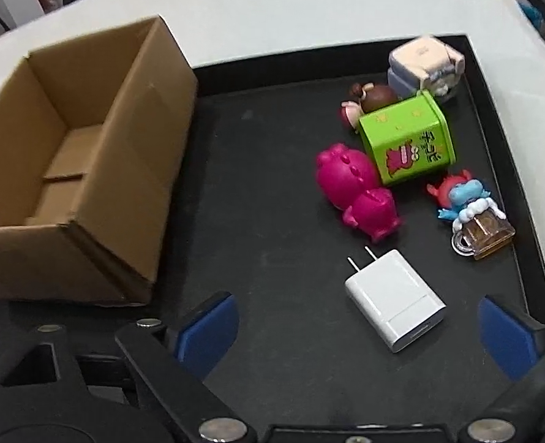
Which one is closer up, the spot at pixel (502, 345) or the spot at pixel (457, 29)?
The spot at pixel (502, 345).
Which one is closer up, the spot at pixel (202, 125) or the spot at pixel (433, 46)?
The spot at pixel (433, 46).
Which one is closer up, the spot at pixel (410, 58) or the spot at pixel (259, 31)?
The spot at pixel (410, 58).
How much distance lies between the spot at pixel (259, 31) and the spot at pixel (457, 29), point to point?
8.3 in.
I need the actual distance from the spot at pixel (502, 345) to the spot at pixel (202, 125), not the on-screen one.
13.2 in.
